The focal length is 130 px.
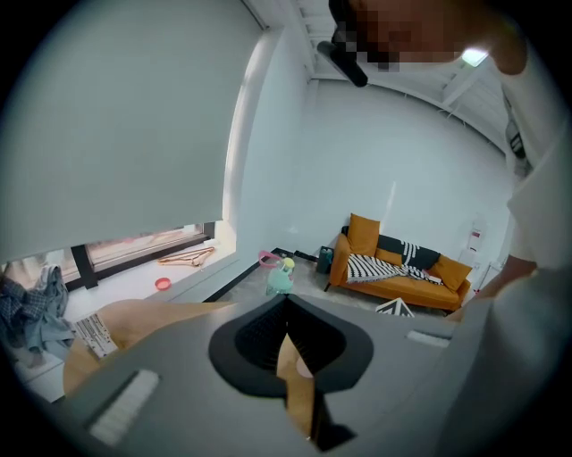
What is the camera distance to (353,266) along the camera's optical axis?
119.2cm

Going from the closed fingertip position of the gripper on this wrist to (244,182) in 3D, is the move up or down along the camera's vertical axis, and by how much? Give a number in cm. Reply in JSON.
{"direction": "up", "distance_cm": 37.5}

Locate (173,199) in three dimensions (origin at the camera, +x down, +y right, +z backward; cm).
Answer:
(-15.5, -62.4, -61.1)

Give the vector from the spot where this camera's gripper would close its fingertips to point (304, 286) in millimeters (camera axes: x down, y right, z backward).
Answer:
(579, 182, -1264)

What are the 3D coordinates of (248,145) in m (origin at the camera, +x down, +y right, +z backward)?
(-0.572, -0.267, -0.828)

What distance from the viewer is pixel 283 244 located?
2028 millimetres

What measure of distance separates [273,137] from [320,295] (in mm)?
1581

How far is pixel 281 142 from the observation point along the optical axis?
4.072 feet

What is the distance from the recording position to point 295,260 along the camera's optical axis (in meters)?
1.888

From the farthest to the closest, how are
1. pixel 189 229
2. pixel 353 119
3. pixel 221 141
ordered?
1. pixel 353 119
2. pixel 189 229
3. pixel 221 141

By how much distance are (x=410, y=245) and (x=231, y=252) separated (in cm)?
211.9

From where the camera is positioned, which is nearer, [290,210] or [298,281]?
[298,281]

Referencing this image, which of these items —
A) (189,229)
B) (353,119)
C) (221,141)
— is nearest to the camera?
(221,141)

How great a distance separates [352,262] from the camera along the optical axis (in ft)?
4.097

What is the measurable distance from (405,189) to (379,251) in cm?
88.1

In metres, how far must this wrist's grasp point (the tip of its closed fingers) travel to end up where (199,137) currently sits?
0.950

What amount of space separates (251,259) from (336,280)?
87.1 centimetres

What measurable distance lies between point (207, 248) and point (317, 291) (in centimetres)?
112.1

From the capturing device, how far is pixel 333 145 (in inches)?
61.26

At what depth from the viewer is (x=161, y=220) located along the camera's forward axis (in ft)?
1.868

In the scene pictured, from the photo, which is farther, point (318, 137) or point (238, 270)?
point (318, 137)

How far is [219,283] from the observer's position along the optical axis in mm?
946

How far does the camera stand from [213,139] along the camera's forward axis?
0.719 metres

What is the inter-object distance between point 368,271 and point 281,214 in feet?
3.905

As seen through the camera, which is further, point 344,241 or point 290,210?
point 290,210

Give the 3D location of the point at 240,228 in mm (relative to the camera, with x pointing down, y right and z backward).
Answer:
(12, -357, -1022)

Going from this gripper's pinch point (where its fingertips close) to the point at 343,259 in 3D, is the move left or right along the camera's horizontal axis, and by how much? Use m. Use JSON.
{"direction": "right", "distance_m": 0.509}
